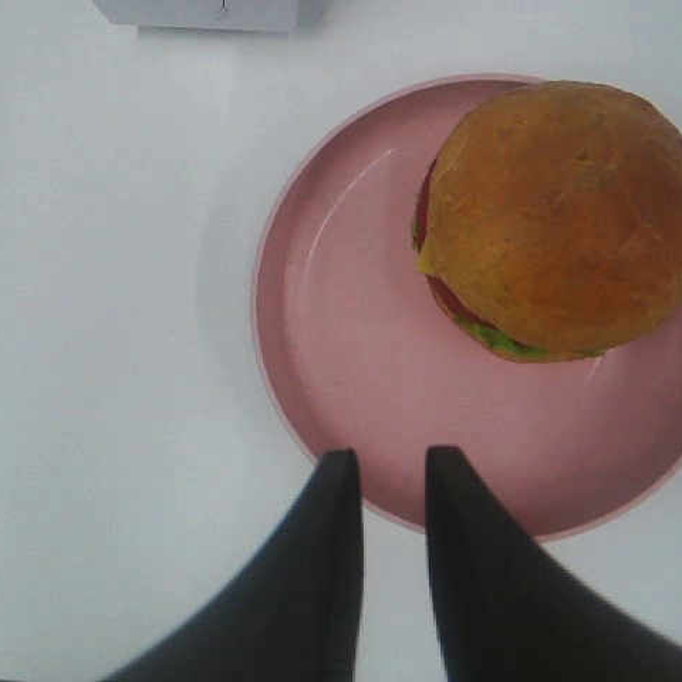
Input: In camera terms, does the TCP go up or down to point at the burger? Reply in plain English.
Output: That's a move up.
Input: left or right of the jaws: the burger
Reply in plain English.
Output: Right, no doubt.
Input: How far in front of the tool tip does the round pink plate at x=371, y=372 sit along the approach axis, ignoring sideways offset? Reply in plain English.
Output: 199mm in the pointing direction.
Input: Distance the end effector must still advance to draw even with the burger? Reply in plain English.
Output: Around 131mm forward.
